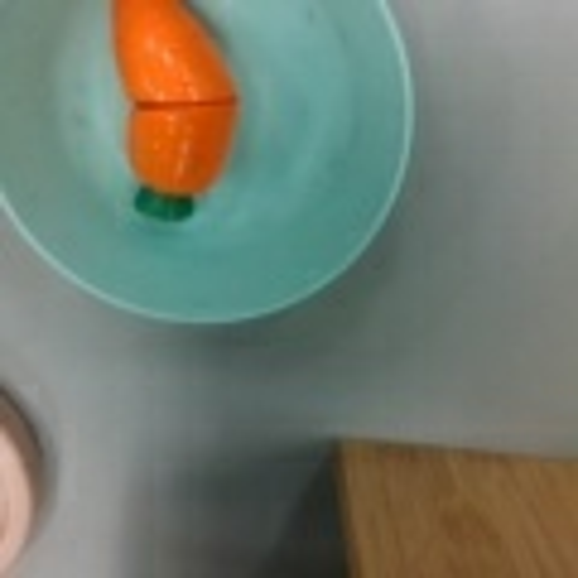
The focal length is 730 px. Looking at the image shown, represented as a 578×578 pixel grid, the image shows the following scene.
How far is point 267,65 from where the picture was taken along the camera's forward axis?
258 millimetres

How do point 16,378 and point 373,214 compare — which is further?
point 16,378

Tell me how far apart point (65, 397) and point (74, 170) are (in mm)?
99

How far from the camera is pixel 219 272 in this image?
26.3cm

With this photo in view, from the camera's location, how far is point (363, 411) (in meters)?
0.320

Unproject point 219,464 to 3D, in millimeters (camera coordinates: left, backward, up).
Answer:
(42, -328, -69)

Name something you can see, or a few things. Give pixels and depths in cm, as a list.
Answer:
- wooden counter (459,512): 29.2 cm
- bowl (276,180): 27.2 cm

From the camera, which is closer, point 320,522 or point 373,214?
point 373,214

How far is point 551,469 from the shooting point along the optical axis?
0.327 meters

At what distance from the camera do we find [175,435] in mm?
321

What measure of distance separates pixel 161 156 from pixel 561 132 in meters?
0.147

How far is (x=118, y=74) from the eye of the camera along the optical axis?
0.256m

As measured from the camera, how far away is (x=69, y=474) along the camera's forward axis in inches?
12.78

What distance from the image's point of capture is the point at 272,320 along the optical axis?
0.985 ft

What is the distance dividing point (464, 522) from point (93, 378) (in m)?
0.161

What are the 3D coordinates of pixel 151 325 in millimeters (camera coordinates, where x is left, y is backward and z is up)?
(65, -298, -5)

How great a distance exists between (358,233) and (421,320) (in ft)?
0.248

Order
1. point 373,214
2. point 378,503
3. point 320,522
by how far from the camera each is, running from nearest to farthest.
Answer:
point 373,214 → point 378,503 → point 320,522
